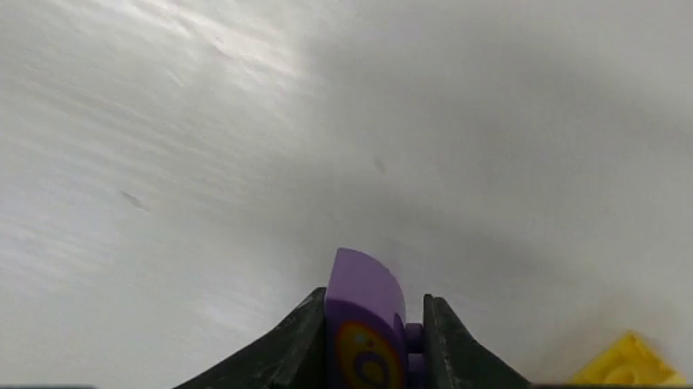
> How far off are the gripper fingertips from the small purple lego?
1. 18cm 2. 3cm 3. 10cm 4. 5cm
2
